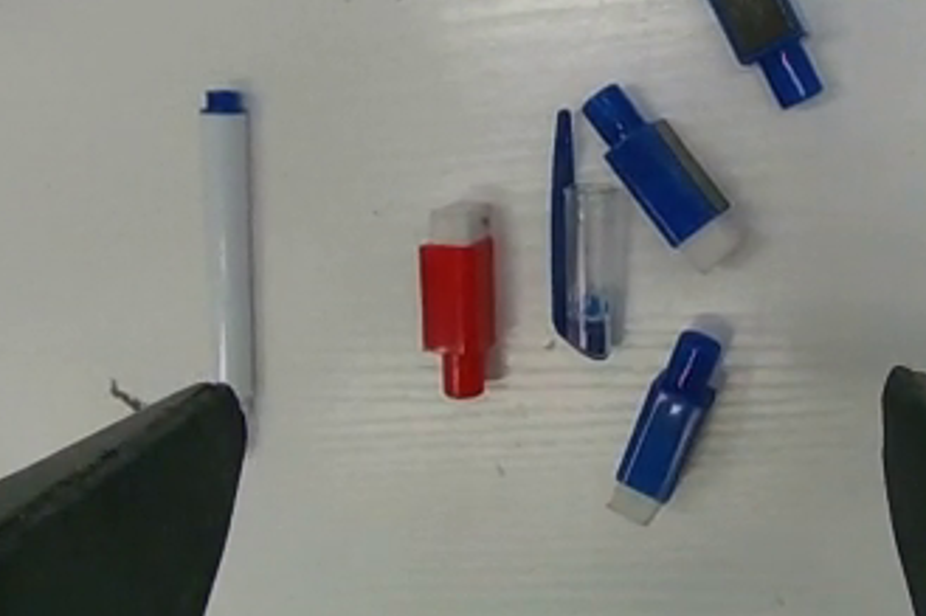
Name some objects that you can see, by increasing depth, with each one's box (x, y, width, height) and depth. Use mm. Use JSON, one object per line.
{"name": "blue glue bottle", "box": [583, 84, 160, 189], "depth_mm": 211}
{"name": "blue glue bottle", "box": [608, 329, 115, 197], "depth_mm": 220}
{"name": "blue pen", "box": [549, 110, 79, 250], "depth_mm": 228}
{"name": "white marker", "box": [200, 90, 56, 326], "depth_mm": 257}

